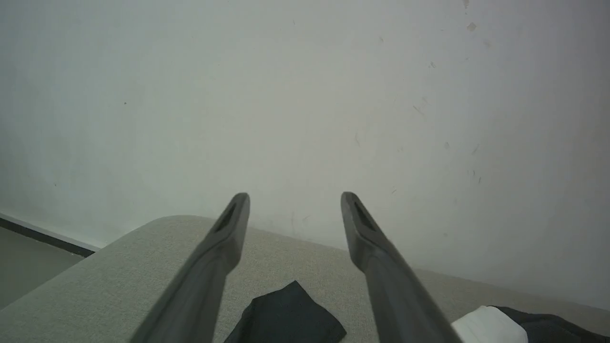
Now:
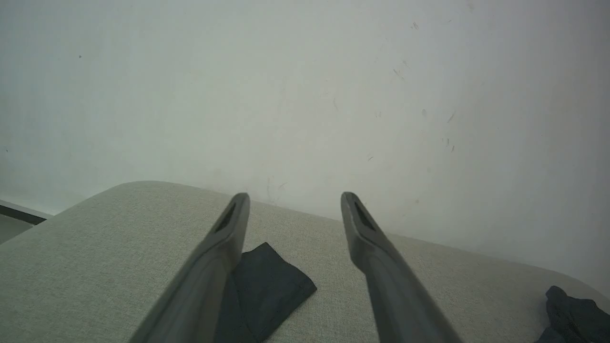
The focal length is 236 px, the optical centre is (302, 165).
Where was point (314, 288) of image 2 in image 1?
[344, 333]
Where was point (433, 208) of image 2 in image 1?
[464, 242]
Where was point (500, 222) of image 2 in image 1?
[538, 256]
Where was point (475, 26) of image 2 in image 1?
[493, 61]
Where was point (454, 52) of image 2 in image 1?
[473, 86]
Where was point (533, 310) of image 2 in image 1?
out of view
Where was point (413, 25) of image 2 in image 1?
[430, 63]
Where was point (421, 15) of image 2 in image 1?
[438, 54]
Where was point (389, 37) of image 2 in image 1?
[407, 76]
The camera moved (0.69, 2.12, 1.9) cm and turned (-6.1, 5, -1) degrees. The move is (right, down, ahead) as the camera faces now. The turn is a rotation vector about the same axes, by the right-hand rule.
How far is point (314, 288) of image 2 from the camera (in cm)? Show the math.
Same point in image 1: (344, 333)
Lens distortion: small
Without the rotation = (344, 333) rotated by (6.1, -5, 1) degrees = (318, 297)
Disparity in y = 297 − 288 = 9 px, too small to triangulate
Depth by eye ≈ 28.7 cm
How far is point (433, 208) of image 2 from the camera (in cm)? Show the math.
Same point in image 1: (464, 242)
Lens distortion: small
Without the rotation = (464, 242) rotated by (6.1, -5, 1) degrees = (430, 214)
Disparity in y = 214 − 208 = 6 px, too small to triangulate
Depth by eye ≈ 59.7 cm
